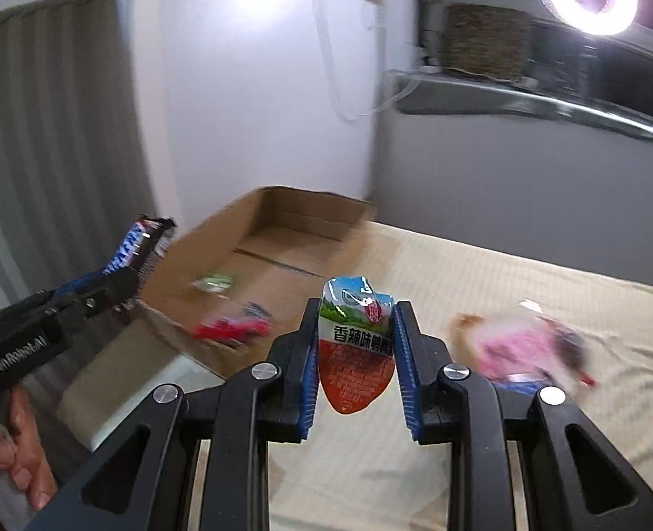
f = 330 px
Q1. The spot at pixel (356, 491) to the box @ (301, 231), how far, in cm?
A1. 34.3 cm

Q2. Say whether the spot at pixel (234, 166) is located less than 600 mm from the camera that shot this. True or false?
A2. true

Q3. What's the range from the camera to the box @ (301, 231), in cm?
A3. 45.5 cm

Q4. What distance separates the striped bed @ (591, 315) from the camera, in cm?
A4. 28.0 cm

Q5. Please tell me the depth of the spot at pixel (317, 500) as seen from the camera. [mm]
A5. 178 mm

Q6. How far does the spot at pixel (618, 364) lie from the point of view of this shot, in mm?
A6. 219 mm

